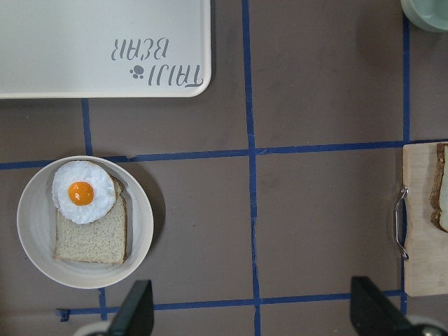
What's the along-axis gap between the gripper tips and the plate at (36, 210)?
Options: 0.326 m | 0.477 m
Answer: 0.326 m
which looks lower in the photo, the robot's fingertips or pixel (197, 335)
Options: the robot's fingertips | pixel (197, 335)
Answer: pixel (197, 335)
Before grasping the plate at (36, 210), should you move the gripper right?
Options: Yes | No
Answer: No
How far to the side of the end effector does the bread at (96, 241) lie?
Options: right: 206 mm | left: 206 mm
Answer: left: 206 mm
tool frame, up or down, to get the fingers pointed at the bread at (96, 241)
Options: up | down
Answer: down
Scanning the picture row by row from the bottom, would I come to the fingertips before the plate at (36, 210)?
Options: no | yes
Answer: yes
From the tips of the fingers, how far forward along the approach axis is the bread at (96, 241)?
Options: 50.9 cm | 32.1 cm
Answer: 32.1 cm
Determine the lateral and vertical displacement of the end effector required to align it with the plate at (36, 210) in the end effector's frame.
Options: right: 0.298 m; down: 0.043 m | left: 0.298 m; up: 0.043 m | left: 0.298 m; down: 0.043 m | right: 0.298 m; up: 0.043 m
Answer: left: 0.298 m; down: 0.043 m
